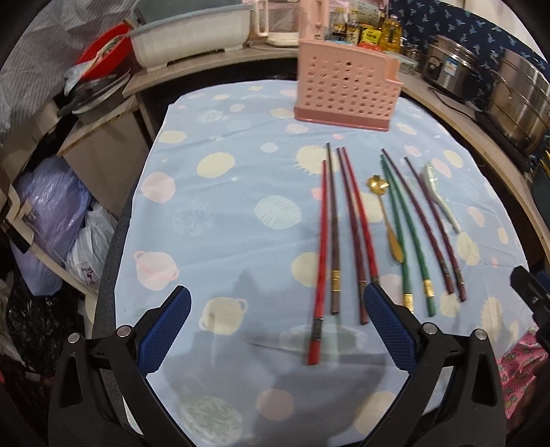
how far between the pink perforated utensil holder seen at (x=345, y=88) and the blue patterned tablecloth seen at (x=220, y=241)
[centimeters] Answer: 30.4 centimetres
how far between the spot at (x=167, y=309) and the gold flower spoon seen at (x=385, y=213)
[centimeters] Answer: 23.8 centimetres
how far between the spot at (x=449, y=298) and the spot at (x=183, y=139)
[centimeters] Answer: 43.3 centimetres
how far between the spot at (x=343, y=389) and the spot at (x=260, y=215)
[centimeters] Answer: 18.8 centimetres
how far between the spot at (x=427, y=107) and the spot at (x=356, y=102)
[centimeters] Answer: 36.5 centimetres
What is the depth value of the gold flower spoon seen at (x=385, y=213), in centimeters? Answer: 22.8 centimetres
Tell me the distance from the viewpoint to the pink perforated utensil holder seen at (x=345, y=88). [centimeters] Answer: 28.3 centimetres
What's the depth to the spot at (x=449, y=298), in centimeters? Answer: 16.4 centimetres
